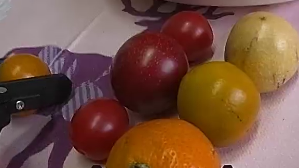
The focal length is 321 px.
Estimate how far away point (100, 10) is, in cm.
25.5
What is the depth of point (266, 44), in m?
0.141
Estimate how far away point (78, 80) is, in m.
0.205
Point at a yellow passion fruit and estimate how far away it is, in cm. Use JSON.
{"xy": [263, 51], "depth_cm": 14.1}
